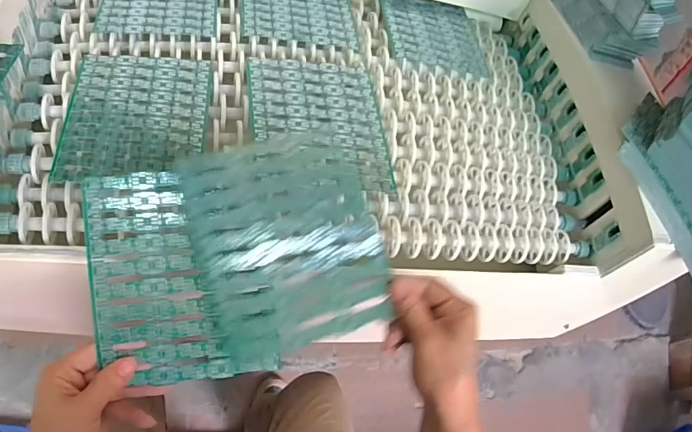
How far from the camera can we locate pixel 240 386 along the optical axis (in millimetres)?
1230

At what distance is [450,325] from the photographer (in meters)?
0.374

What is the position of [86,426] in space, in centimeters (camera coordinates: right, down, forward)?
(-17.6, 15.2, 29.0)

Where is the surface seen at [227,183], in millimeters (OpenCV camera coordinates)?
(-94, -26, 385)

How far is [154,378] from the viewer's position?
13.33 inches

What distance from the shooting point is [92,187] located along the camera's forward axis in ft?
1.136

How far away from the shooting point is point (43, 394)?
0.939 feet

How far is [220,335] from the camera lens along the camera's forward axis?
36.1 cm

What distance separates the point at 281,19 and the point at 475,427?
1.617 ft

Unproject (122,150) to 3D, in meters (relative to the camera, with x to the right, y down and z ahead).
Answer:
(-0.210, -0.066, 0.434)

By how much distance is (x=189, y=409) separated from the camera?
1.169 m

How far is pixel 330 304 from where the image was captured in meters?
0.386

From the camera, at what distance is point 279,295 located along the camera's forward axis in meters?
0.377
